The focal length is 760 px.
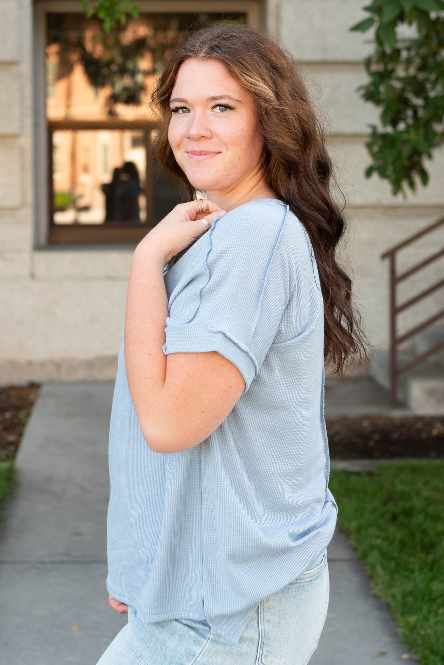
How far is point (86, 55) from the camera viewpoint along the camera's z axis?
730 centimetres

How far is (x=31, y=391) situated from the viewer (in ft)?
22.8

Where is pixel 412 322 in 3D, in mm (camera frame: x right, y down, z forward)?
(1831, -94, 7336)

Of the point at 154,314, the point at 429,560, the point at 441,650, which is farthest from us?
the point at 429,560

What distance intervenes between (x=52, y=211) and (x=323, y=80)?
2.88 m

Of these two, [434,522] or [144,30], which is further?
[144,30]

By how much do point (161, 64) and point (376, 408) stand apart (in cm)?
383

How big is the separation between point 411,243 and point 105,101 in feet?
10.7

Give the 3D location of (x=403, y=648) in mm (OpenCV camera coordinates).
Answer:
(704, 1229, 2969)

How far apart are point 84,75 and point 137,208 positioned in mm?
1349

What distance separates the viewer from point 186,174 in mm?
1548

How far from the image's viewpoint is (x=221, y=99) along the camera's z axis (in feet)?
4.73

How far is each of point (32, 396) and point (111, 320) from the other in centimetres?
101

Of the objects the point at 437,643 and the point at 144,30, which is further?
the point at 144,30

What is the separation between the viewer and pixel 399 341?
6297mm

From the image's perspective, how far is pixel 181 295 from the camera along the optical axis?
1275mm

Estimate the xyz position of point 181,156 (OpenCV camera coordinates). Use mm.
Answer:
(-81, -354, 1533)

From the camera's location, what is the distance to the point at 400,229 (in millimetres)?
7219

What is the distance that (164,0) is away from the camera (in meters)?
7.12

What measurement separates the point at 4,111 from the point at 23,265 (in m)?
1.37

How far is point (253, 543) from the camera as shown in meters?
1.33

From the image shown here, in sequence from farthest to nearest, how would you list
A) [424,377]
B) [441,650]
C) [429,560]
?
1. [424,377]
2. [429,560]
3. [441,650]
